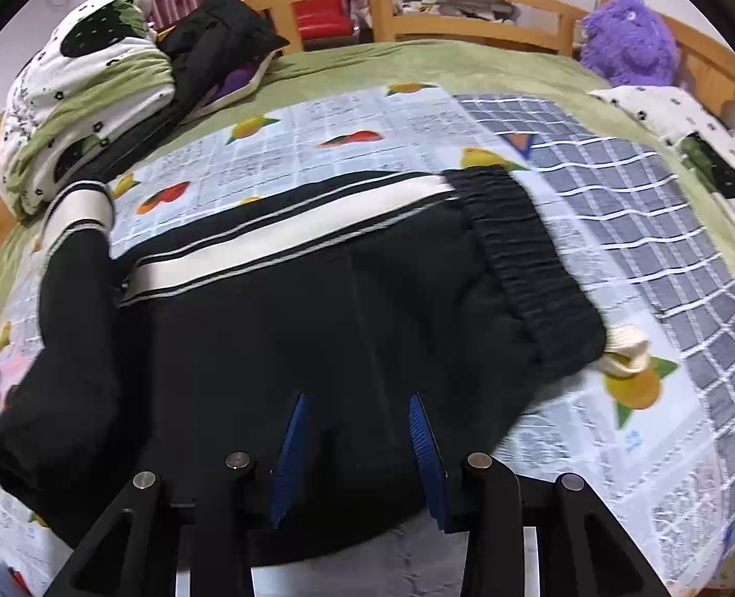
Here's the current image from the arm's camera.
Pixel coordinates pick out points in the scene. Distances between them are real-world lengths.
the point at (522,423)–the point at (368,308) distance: 11.3 cm.
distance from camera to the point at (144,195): 35.8 cm.
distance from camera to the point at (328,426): 15.7 cm.
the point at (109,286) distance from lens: 17.5 cm.
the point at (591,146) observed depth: 29.8 cm.
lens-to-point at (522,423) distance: 15.5 cm.
